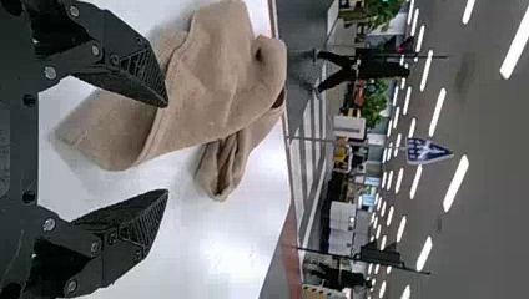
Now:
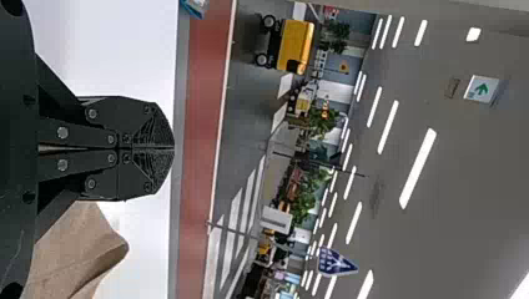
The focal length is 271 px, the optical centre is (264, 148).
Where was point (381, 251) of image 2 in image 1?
[476, 133]
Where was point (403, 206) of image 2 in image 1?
[506, 75]
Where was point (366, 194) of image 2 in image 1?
[450, 78]
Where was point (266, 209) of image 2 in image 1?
[336, 118]
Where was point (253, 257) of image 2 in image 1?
[332, 166]
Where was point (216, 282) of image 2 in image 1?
[303, 190]
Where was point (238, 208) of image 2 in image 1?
[310, 120]
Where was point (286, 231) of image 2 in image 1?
[361, 135]
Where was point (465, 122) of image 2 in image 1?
out of view
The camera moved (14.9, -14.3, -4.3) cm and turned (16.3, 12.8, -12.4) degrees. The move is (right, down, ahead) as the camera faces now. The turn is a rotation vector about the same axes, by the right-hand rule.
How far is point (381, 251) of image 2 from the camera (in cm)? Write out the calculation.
In image 1: (476, 133)
Lens distortion: small
Corrected for the turn = (476, 133) rotated by (-16.3, -12.8, 12.4) degrees = (389, 244)
Disparity in x = 389 - 381 = 8 px, too small to triangulate
Depth by eye ≈ 469.4 cm
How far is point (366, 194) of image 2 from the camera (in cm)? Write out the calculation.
In image 1: (450, 78)
Lens distortion: small
Corrected for the turn = (450, 78) rotated by (-16.3, -12.8, 12.4) degrees = (372, 190)
Disparity in x = 372 - 366 = 6 px, too small to triangulate
Depth by eye ≈ 668.7 cm
